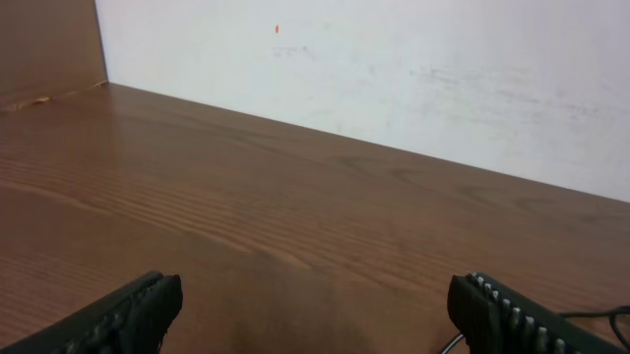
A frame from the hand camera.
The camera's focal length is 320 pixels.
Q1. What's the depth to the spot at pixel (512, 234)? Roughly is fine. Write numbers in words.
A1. seventeen inches

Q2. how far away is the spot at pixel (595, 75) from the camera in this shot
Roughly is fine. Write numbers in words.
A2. twenty inches

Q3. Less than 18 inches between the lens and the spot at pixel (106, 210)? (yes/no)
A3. yes

